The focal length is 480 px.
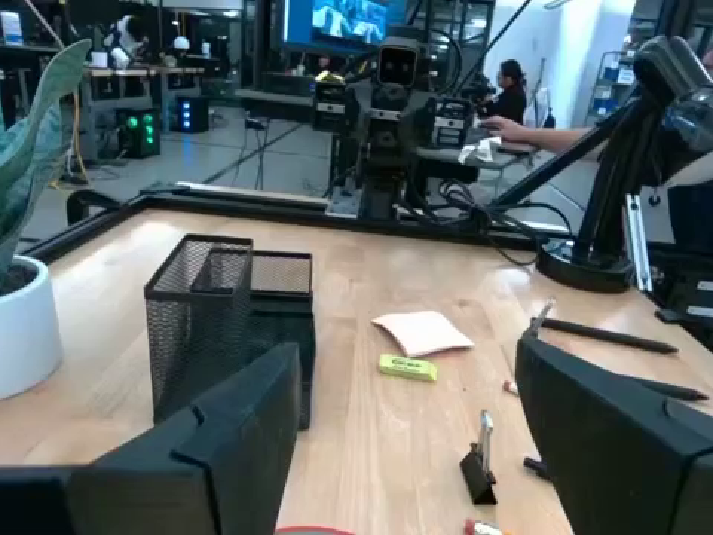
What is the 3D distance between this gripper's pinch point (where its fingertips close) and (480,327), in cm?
41.7

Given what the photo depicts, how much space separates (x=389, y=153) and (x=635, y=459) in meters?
0.68

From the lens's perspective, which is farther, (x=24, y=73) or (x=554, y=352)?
(x=24, y=73)

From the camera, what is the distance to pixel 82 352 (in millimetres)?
394

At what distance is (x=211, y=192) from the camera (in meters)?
0.82

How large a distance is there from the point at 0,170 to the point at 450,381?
352 millimetres

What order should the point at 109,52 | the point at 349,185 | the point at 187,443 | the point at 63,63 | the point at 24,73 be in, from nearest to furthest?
the point at 187,443, the point at 63,63, the point at 349,185, the point at 24,73, the point at 109,52

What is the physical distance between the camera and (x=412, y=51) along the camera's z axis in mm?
549

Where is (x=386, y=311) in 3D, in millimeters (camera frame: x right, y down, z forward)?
(33, 47, 519)

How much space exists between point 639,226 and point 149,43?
16.244 ft

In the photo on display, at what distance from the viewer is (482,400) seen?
388 mm

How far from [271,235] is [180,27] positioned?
15.678ft

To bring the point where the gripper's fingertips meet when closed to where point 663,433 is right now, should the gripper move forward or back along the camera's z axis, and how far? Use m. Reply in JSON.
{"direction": "back", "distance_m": 0.047}

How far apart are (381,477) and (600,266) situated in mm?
482

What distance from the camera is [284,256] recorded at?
50.2 cm

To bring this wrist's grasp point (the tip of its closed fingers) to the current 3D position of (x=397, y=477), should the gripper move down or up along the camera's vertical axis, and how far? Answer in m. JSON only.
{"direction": "down", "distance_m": 0.114}

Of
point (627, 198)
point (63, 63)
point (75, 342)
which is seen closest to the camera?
point (63, 63)

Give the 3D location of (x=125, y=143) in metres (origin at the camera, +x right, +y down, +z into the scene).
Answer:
(-2.173, -1.166, 4.528)

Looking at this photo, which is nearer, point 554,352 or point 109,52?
point 554,352

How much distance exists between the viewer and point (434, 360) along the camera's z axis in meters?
0.44

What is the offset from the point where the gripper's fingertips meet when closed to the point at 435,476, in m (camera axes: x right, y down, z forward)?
(0.041, 0.115, 0.200)

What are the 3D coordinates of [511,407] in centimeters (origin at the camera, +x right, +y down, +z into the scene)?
(12.5, 11.3, 38.3)

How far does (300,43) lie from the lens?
1308mm

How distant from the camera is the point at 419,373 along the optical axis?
404 millimetres

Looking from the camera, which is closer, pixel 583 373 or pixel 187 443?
pixel 187 443

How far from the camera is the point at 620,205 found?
708 millimetres

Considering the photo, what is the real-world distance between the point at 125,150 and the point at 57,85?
4.83m
